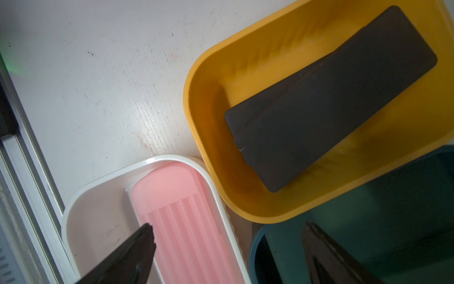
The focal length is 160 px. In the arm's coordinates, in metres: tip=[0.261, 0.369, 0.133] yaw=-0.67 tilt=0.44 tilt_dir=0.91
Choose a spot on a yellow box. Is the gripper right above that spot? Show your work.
Yellow box: at (196, 117)
Where the gripper would land: (228, 197)
Gap right in the image ≈ -0.032 m
Gap up in the image ≈ 0.070 m
Image right, in the arm's axes = (cos(yaw), sin(yaw)) = (cos(-0.67), sin(-0.67)) = (0.784, -0.621)
Image up, in the arm's axes = (-sin(yaw), cos(yaw)) = (0.621, 0.784)
Move = gap right × image right + gap up × image up = -0.032 × (0.784, -0.621) + 0.070 × (0.621, 0.784) = (0.018, 0.075) m
Goal = tip + move = (0.261, 0.369) + (0.018, 0.075) = (0.279, 0.444) m
Distance to move = √(0.018² + 0.075²) = 0.077 m
Lined up (within 0.02 m)? 0.077 ≥ 0.02, so no
